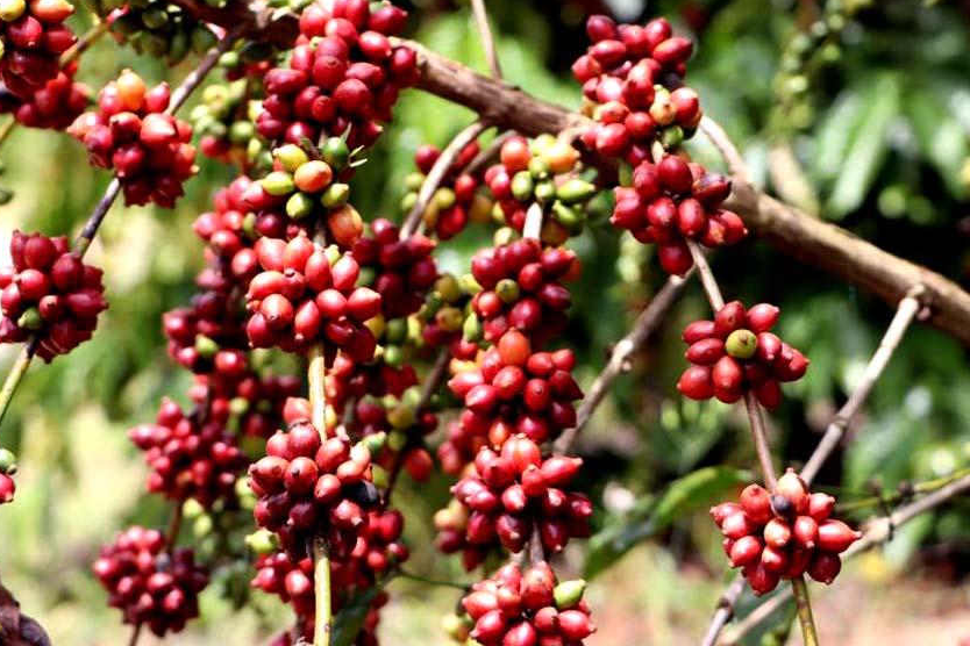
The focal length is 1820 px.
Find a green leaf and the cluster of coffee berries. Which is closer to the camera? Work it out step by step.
Green leaf: at (660, 515), depth ≈ 81.9 cm
Cluster of coffee berries: at (339, 74), depth ≈ 60.5 cm
Compare the depths: 60.5 < 81.9
Answer: cluster of coffee berries
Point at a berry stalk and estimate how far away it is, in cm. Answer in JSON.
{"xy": [440, 176], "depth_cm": 67.1}
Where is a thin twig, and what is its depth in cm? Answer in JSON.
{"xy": [865, 383], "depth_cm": 68.6}
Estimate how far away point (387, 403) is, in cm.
69.4
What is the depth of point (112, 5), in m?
0.629
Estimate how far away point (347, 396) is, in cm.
67.2
